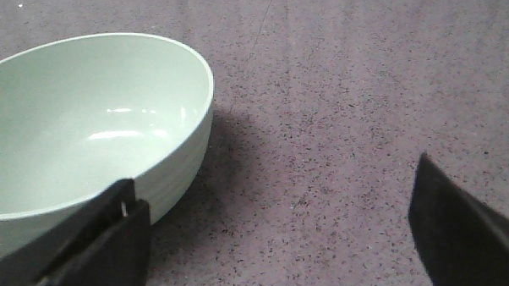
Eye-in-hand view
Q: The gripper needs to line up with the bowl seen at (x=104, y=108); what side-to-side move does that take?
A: 6.0 inches to the left
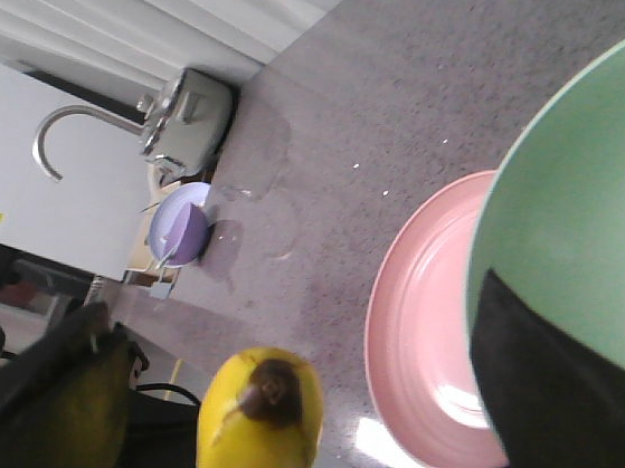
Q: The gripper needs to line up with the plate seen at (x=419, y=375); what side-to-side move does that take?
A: 3.7 inches to the right
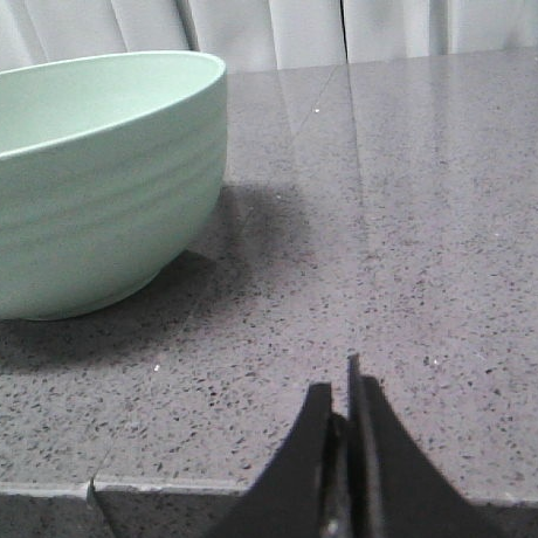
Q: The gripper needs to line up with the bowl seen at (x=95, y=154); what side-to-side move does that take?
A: 3.5 inches to the left
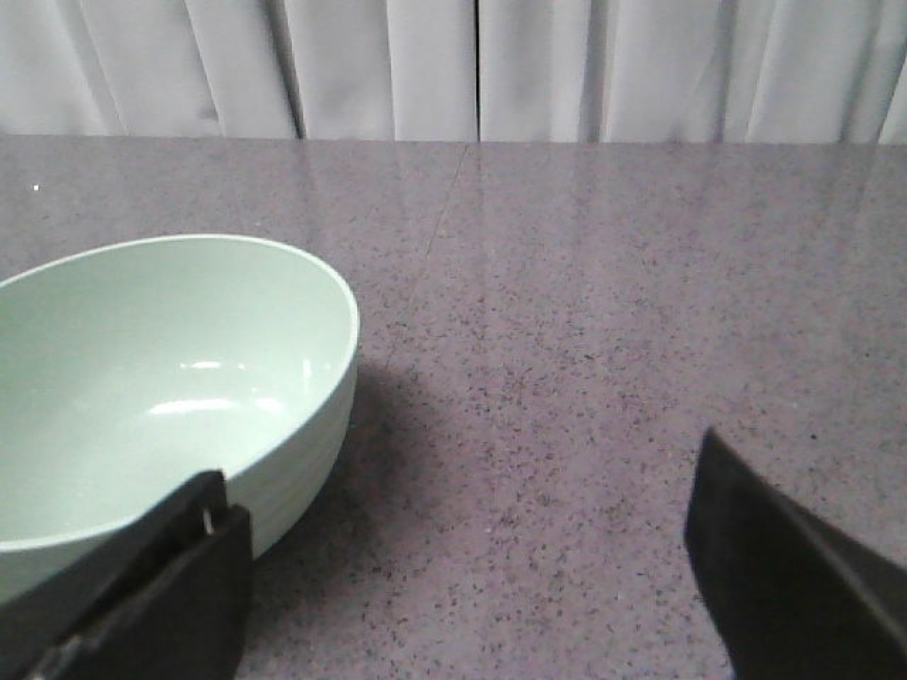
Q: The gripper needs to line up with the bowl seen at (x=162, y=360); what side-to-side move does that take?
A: 6.3 inches to the left
